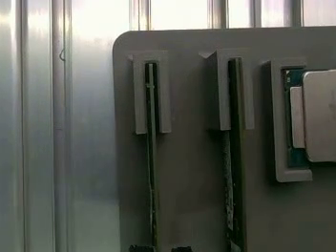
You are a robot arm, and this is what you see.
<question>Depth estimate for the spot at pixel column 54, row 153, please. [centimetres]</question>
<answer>The spot at pixel column 54, row 153 sits about 19 cm away.</answer>
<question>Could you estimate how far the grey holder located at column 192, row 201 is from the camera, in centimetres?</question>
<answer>That's 18 cm.</answer>
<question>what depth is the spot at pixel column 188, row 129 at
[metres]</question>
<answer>I'd say 0.18 m.</answer>
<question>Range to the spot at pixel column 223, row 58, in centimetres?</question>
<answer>It's about 16 cm away.</answer>
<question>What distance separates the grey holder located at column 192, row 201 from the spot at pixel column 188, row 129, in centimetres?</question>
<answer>roughly 3 cm</answer>
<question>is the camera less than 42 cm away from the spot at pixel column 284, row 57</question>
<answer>yes</answer>
